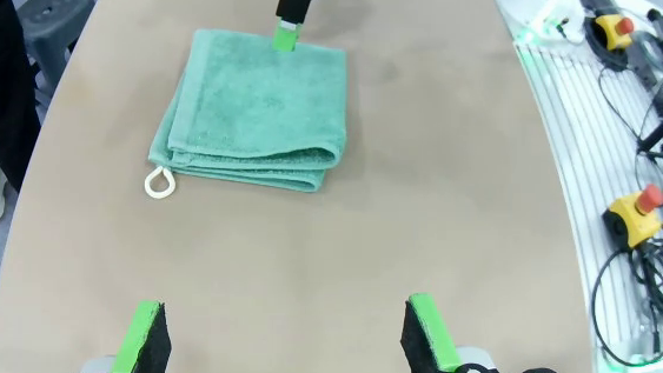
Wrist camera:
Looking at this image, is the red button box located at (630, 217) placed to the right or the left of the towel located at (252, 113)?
right
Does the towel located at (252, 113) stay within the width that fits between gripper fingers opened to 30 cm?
yes
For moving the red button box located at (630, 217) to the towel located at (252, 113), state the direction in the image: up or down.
up
